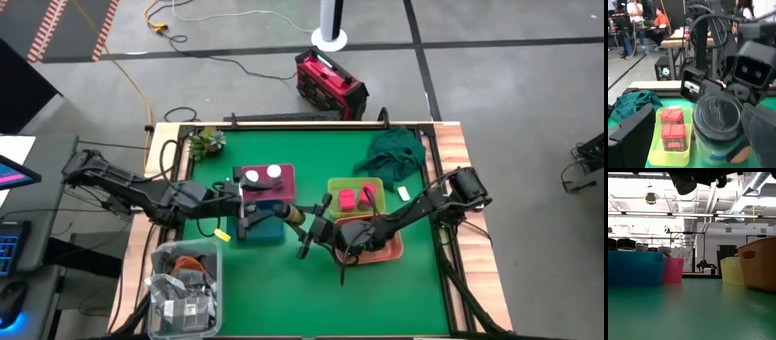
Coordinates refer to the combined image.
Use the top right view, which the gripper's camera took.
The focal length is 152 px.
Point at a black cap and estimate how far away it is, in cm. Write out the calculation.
Position in the image: (716, 117)
Edges: (716, 92), (718, 141)
Span in the image = √((718 − 716)² + (141 − 92)²) = 49 px
True span ≈ 4.0 cm
Distance from the camera = focal length × true span ÷ span in the image = 152 × 4.0 ÷ 49 = 12.4 cm
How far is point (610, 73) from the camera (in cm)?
341.0
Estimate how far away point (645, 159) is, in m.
0.085
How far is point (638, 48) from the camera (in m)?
4.484
